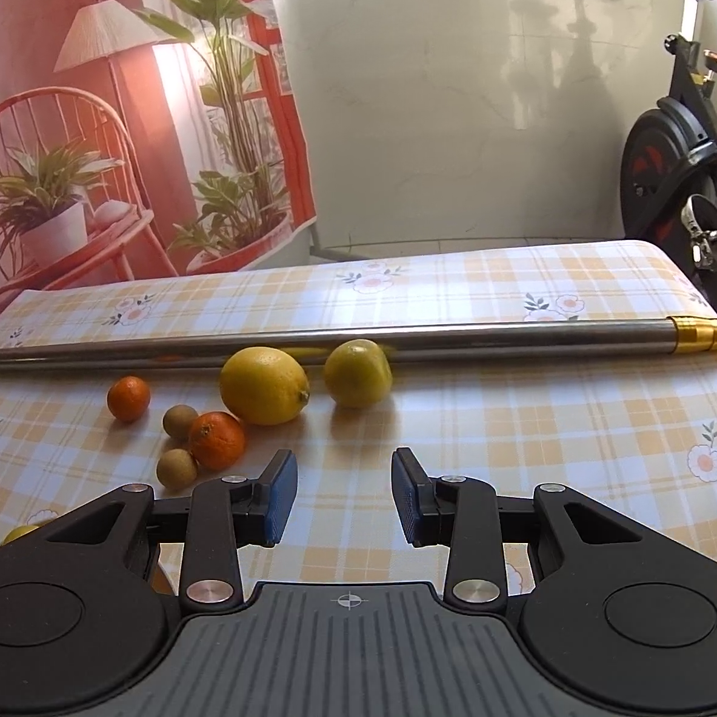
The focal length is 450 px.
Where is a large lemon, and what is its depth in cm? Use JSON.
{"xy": [262, 382], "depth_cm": 29.0}
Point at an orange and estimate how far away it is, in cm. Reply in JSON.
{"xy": [218, 442], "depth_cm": 28.1}
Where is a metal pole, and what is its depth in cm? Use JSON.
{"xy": [662, 335], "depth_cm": 28.6}
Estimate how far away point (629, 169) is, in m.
1.01
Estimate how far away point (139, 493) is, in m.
0.08
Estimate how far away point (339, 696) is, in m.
0.04
